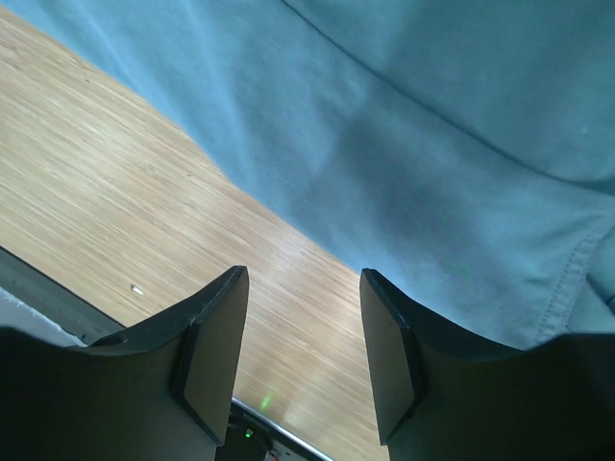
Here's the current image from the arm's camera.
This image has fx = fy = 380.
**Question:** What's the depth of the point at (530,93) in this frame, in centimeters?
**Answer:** 13.5

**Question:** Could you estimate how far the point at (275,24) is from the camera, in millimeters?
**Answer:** 150

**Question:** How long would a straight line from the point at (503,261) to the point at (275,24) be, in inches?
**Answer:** 5.7

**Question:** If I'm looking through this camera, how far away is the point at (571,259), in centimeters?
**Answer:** 16.2

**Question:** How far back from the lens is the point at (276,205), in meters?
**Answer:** 0.202

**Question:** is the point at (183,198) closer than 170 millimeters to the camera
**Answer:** No

